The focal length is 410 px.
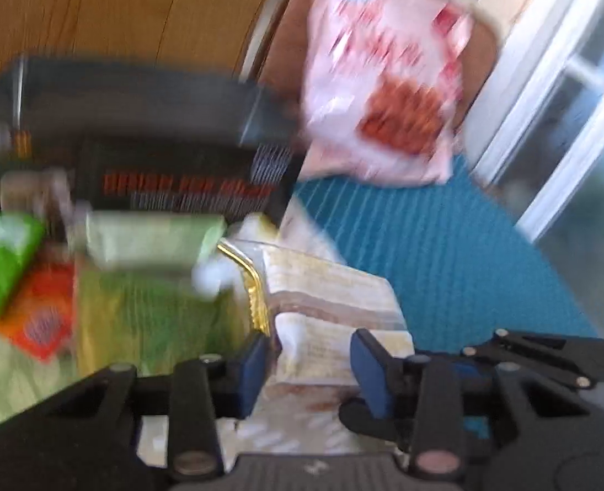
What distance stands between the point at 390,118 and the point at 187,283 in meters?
0.264

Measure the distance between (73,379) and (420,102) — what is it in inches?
14.52

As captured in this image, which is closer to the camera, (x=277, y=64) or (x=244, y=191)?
(x=244, y=191)

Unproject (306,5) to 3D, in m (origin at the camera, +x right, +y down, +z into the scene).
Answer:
(0.003, -0.241, 0.365)

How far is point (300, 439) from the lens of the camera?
0.615 ft

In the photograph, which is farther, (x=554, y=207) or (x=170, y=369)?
(x=554, y=207)

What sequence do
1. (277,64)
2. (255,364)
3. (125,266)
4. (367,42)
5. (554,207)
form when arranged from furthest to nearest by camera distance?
(554,207), (277,64), (367,42), (125,266), (255,364)

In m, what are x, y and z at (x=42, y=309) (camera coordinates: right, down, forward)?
(-0.118, 0.029, 0.159)

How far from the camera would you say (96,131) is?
191mm

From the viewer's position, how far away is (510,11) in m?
0.490

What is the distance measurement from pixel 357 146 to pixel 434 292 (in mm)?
156

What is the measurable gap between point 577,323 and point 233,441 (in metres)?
0.373

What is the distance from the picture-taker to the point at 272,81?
420 millimetres

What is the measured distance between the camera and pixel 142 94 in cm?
23.2

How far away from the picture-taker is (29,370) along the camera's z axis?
5.52 inches

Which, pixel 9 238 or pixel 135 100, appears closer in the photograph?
pixel 9 238

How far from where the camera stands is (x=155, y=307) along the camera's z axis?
175 millimetres

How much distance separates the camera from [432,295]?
307mm

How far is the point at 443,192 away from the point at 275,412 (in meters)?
0.335

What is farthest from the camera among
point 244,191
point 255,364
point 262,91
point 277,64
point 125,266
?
point 277,64

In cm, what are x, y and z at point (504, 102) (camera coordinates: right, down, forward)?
(32.6, -23.1, 57.8)

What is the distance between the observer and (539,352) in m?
0.186

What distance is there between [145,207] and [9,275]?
0.097 metres
